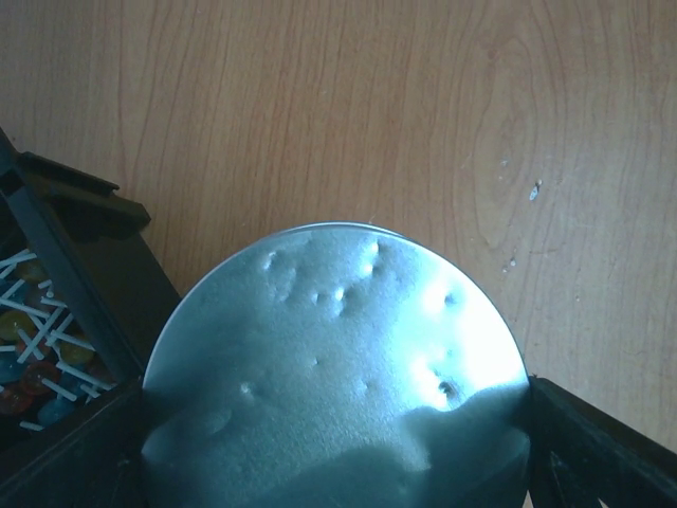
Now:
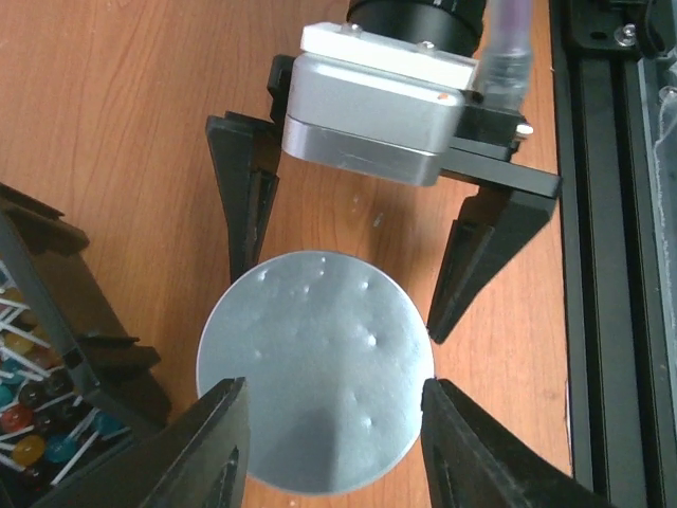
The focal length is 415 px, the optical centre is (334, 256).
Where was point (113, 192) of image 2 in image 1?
[175, 150]
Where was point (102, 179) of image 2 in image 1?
[158, 132]
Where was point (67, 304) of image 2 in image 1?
[140, 330]
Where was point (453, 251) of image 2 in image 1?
moved
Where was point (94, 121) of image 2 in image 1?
[142, 51]
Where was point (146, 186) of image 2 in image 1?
[217, 142]
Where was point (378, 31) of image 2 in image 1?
out of view
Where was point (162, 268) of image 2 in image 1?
hidden
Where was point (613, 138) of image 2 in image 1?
out of view
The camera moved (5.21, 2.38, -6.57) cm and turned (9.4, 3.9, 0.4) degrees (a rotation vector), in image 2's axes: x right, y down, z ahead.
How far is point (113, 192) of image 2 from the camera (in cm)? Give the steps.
In image 1: (175, 150)
Lens distortion: small
Corrected for the turn = (175, 150) rotated by (-9.4, -3.9, -0.4) degrees = (146, 219)
Shift in x = 146 − 113 = 33 px
Pixels from centre = 146 − 334 = -188 px
Depth = (focal length × move right − pixels from centre × move ahead) / shift = (415 × 5.21 − (-188) × (-6.57)) / 33 = (2162.15 − 1235.16) / 33 = 926.99 / 33 = 28.1 cm
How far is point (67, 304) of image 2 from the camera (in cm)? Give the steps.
In image 1: (140, 330)
Lens distortion: small
Corrected for the turn = (140, 330) rotated by (-9.4, -3.9, -0.4) degrees = (95, 409)
Shift in y = 409 − 304 = 105 px
Pixels from centre = 409 − 256 = 153 px
Depth = (focal length × move down − pixels from centre × move ahead) / shift = (415 × 2.38 − 153 × (-6.57)) / 105 = (987.7 − (-1005.21)) / 105 = 1992.91 / 105 = 19.0 cm
